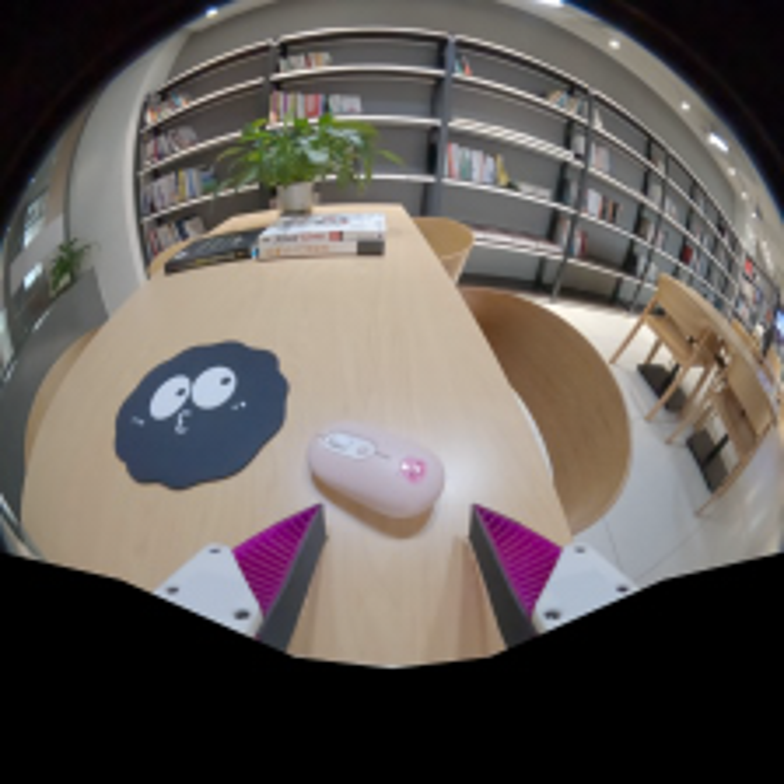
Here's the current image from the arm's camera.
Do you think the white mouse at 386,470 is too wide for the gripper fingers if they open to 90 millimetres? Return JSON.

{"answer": false}

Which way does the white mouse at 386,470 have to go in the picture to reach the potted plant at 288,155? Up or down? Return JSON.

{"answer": "up"}

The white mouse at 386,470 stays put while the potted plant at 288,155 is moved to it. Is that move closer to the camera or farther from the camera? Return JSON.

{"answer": "closer"}

